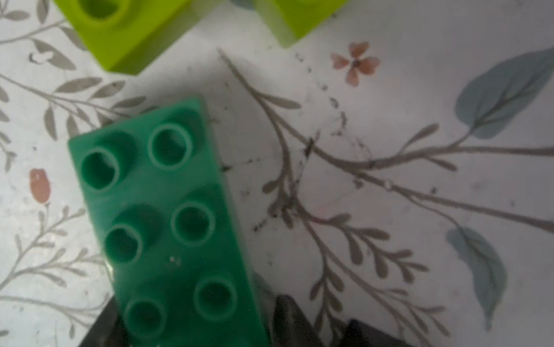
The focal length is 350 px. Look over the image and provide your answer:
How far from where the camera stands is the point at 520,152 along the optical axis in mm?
106

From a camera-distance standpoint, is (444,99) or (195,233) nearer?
(195,233)

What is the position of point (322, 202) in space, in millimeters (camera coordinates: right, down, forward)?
(11, 7, 102)

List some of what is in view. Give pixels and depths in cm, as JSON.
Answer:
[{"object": "loose dark green brick", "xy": [165, 225], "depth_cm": 7.5}]

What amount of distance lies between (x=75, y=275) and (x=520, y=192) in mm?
125

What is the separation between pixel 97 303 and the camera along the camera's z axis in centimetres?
9.9

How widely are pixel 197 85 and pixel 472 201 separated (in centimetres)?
7.9

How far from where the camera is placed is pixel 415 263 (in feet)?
0.36

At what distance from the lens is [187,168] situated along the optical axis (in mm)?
73

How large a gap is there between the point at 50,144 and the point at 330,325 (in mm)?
93

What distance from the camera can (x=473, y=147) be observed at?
0.341 ft

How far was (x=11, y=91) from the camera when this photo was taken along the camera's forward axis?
0.08 m

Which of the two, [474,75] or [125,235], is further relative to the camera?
[474,75]

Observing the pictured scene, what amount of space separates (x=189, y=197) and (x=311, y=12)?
45 mm

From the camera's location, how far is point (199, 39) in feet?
0.28

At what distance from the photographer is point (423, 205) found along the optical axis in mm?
106

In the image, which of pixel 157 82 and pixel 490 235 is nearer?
pixel 157 82

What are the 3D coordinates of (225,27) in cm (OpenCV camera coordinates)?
(-1.4, -3.6, 8.7)
